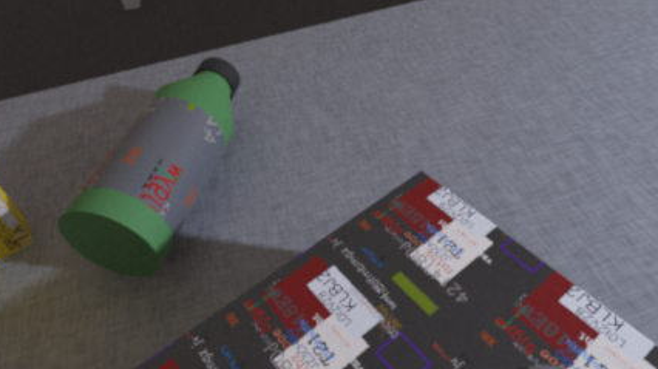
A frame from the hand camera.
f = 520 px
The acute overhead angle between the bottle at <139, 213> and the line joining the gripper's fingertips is 75°.
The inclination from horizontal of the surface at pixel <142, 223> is 55°.
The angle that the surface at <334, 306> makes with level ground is 0°.
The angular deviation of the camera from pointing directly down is 42°.
